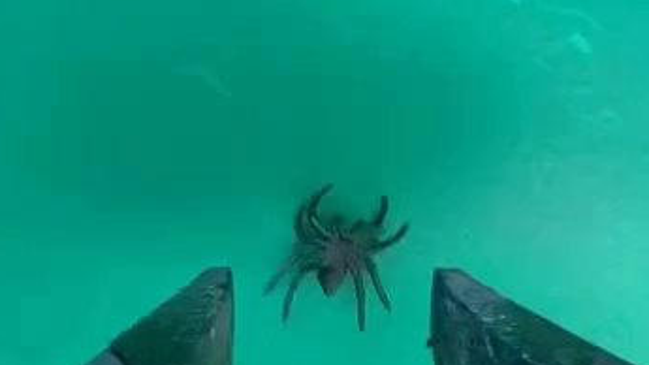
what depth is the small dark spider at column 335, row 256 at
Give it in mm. I'd estimate 139 mm.
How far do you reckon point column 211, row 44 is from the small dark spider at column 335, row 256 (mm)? It comes to 54 mm.
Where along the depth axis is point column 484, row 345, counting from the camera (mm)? 84 mm from the camera.
